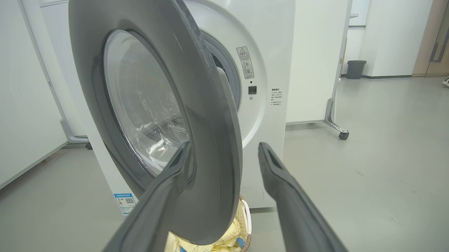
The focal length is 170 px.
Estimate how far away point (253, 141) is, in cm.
50.3
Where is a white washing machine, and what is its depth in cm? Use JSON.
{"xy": [245, 26], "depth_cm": 38.9}
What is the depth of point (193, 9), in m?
0.370
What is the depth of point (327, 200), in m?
0.658
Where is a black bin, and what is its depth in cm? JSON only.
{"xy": [356, 65], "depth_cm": 283.6}
